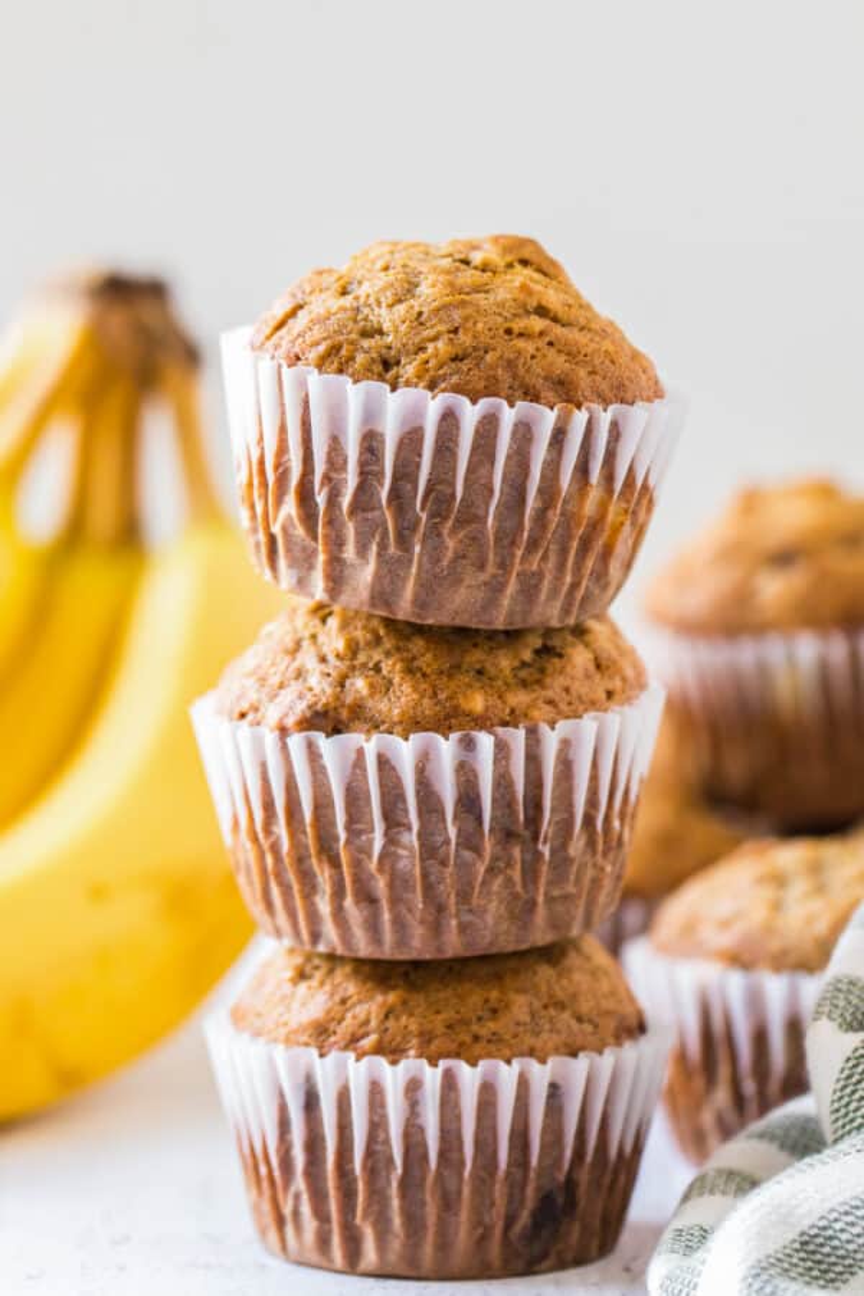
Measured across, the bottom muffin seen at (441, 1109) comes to six centimetres.
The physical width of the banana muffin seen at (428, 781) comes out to six centimetres.
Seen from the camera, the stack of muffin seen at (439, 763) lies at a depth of forty-two centimetres.
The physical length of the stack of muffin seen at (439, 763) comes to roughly fifteen centimetres.
